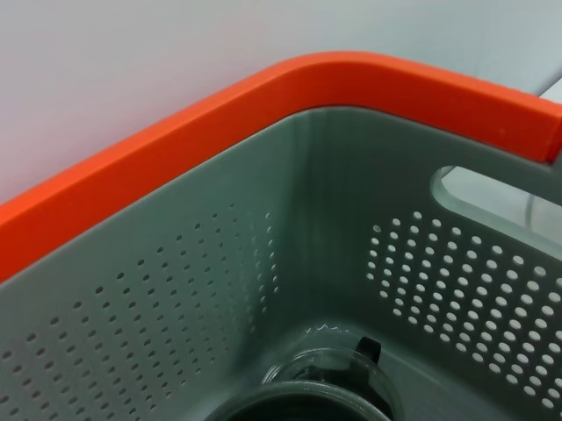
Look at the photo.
From the lens, point (119, 253) is about 21.7 cm away.
From the lens, point (262, 79) is about 22.9 cm away.
From the lens, point (410, 124) is about 23.9 cm away.
